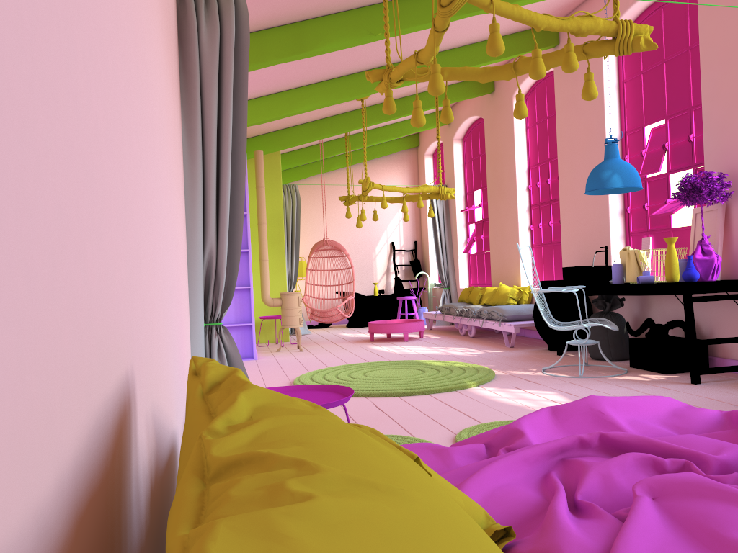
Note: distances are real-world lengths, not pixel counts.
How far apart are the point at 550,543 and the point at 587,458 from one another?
0.61m

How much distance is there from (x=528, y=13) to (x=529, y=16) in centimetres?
2

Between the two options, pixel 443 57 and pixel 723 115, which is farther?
pixel 443 57

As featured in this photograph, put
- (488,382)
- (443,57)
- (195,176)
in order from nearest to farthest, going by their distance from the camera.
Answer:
(195,176), (488,382), (443,57)

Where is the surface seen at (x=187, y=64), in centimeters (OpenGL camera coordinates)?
(-102, 123, -357)

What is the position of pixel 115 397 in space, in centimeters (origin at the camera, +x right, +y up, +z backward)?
(-45, -20, -113)

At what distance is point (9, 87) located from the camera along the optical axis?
638 millimetres

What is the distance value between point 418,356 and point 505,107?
4410 mm

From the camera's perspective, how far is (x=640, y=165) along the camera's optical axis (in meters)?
7.04

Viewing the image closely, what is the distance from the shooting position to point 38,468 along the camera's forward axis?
26.5 inches

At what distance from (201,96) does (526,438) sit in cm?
260

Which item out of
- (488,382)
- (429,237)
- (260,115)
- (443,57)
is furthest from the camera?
(429,237)

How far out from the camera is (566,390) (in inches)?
201

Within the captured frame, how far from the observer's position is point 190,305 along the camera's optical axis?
3401 millimetres

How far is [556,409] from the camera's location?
2267 mm

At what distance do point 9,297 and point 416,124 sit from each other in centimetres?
374

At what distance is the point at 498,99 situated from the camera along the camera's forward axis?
10014 millimetres

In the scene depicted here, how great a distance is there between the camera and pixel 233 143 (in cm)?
367

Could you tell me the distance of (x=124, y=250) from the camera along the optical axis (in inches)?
51.6

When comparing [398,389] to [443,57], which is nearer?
[398,389]

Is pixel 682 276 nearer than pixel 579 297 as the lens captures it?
Yes

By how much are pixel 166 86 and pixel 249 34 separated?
1189 mm

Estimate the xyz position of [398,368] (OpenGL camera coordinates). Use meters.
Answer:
(0.30, -0.85, -6.43)
